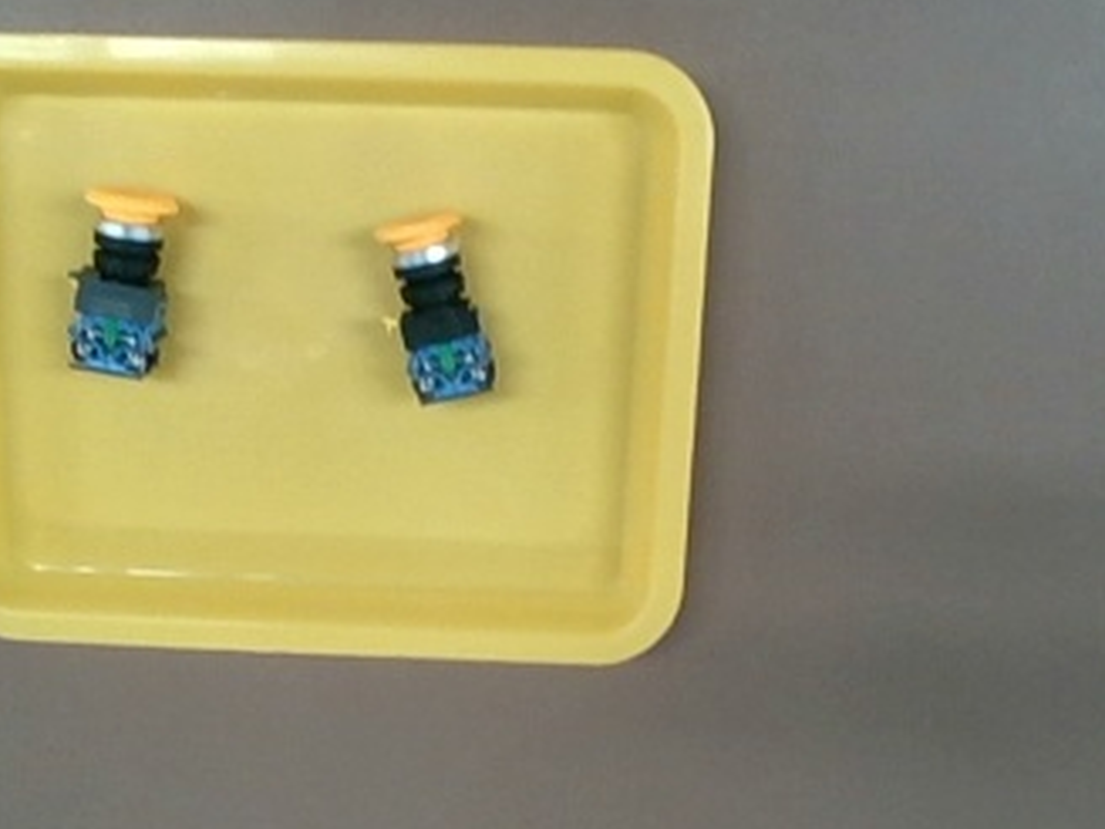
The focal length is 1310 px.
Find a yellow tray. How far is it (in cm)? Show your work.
Position in the image: (261, 497)
Endpoints: (299, 648), (316, 45)
Span in pixels = sqrt((316 - 299)^2 + (648 - 45)^2) = 603 px
Actual span: about 26.2 cm
Distance from the camera = focal length * actual span / span in pixels = 1310 * 26.2 / 603 = 56.9 cm
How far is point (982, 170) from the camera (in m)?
0.56
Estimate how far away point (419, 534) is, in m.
0.60
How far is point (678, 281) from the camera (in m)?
0.55
